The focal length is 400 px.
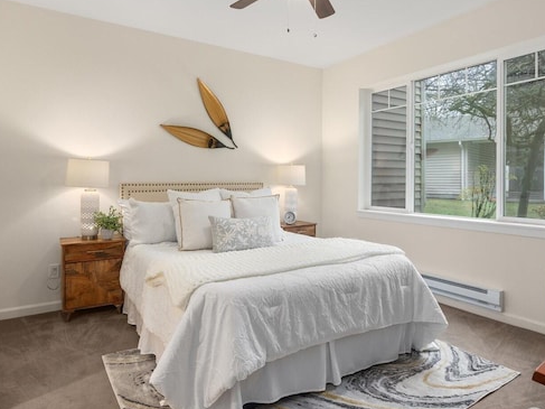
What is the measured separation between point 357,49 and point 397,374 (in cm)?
344

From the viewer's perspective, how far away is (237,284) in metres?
2.15

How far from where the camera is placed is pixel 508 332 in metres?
3.19

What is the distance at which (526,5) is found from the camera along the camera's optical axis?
3142 mm

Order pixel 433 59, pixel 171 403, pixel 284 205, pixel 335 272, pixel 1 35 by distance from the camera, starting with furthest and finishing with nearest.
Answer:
pixel 284 205 → pixel 433 59 → pixel 1 35 → pixel 335 272 → pixel 171 403

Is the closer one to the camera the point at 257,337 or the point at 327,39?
the point at 257,337

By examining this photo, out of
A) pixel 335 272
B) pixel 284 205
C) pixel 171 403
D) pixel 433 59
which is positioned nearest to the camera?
pixel 171 403

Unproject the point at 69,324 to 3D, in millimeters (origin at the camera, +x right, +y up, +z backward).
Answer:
(-1659, -979, -3321)

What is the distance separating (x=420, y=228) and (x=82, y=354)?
3.21m

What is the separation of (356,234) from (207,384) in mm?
3190

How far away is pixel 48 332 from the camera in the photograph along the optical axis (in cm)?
315

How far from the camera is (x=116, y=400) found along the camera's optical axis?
7.27 ft

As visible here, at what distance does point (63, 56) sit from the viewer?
140 inches

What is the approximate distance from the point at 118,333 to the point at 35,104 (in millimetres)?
2074

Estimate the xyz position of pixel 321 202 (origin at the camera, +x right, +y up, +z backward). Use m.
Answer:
(0.66, 0.03, -5.38)

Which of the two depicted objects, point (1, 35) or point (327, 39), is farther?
point (327, 39)

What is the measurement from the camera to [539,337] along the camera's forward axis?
3.07m

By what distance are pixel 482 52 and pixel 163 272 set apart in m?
3.20

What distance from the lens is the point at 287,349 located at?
6.98 feet

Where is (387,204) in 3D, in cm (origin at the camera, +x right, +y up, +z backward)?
(134, 0, -468)

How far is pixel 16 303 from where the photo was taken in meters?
3.47

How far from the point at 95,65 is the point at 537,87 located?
386 centimetres

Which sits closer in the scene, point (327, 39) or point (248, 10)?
point (248, 10)
